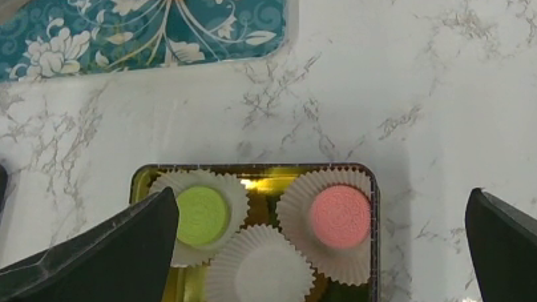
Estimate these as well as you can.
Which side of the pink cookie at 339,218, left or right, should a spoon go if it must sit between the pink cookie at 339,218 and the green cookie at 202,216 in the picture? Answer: left
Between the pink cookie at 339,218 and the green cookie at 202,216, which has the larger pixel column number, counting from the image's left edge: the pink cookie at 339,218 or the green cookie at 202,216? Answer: the pink cookie
